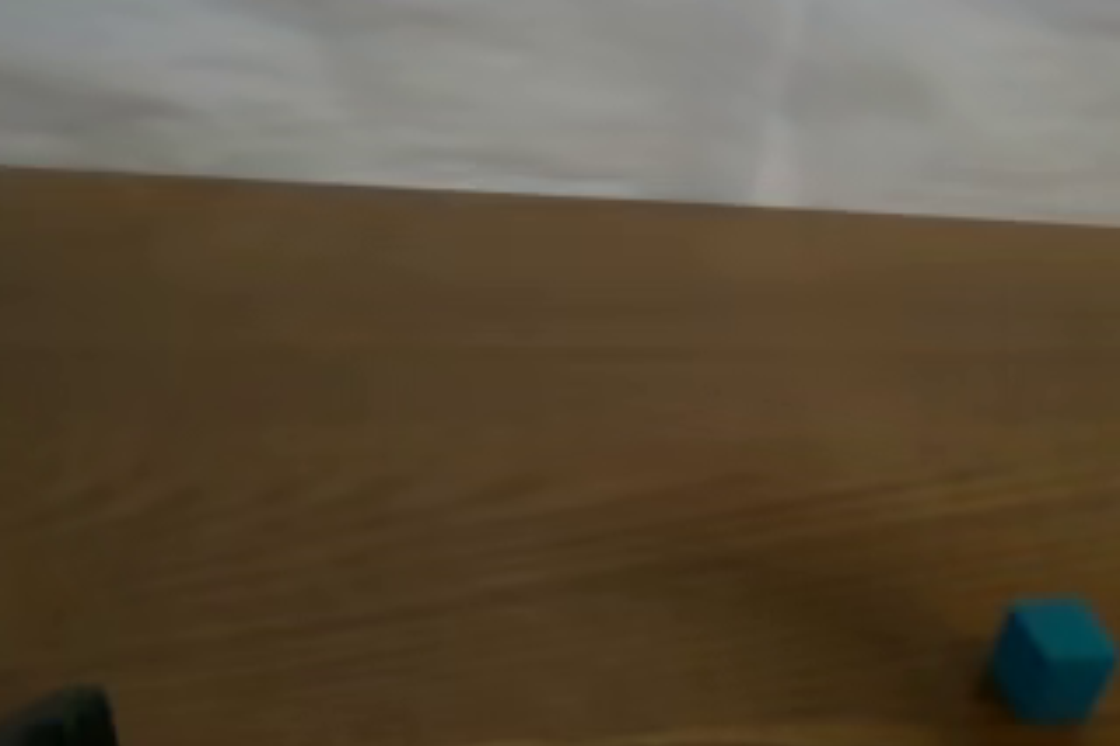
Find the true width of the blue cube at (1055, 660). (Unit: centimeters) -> I'd estimate 3.9 centimeters.
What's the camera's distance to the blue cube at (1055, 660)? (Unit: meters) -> Somewhere near 0.347 meters.
